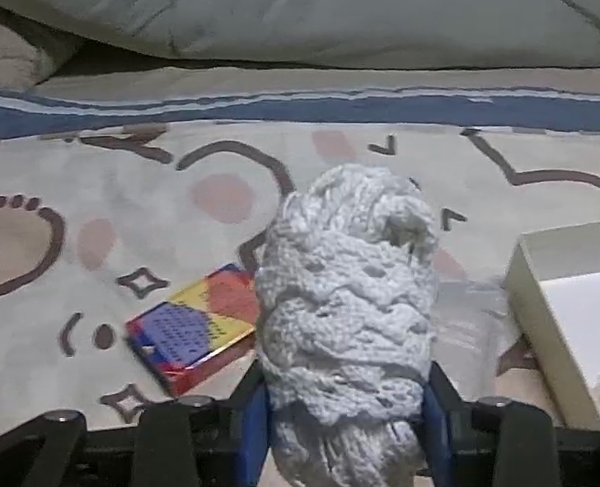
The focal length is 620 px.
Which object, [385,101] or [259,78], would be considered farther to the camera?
[259,78]

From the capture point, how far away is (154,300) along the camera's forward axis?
422 millimetres

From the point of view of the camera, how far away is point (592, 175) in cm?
52.9

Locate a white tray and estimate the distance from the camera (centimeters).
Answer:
(537,291), 37.6 centimeters

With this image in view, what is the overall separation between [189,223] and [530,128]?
13.52 inches

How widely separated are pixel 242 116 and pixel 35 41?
0.281 m

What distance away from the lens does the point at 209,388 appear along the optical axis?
0.375m

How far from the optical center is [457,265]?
0.458 meters

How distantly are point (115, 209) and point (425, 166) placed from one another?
25.8 centimetres

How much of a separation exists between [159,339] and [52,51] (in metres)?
0.430

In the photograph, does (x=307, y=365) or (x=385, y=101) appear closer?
(x=307, y=365)

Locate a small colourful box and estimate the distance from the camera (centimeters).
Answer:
[197, 325], 39.0 centimeters

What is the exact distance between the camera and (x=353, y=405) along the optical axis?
0.124 metres

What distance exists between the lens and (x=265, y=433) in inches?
5.17

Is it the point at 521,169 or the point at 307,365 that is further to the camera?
the point at 521,169

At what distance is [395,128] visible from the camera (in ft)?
1.744

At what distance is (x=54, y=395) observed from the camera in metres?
0.357

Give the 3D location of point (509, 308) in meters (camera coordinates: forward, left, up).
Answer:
(0.429, -0.152, -0.048)

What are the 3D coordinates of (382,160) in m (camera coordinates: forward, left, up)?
(0.511, -0.069, 0.070)
